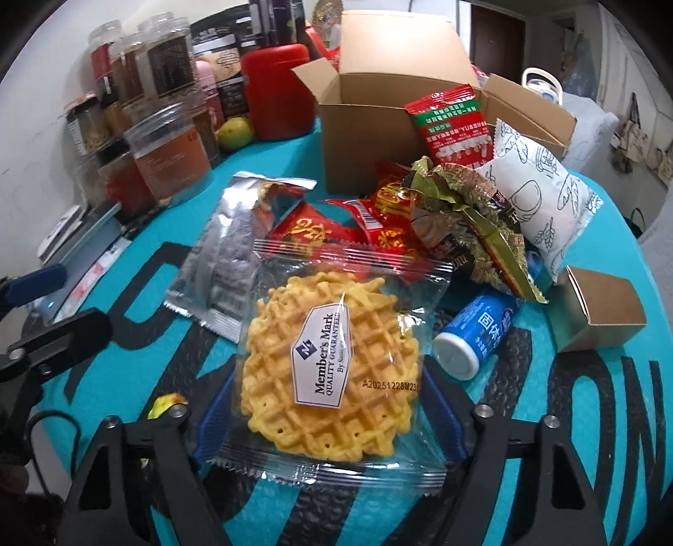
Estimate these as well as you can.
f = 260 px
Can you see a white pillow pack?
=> Yep.
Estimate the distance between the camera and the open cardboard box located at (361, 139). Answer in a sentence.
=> The photo places the open cardboard box located at (361, 139) at a depth of 18.1 centimetres.
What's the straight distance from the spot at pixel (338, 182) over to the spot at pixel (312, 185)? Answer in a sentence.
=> The spot at pixel (338, 182) and the spot at pixel (312, 185) are 4.9 centimetres apart.
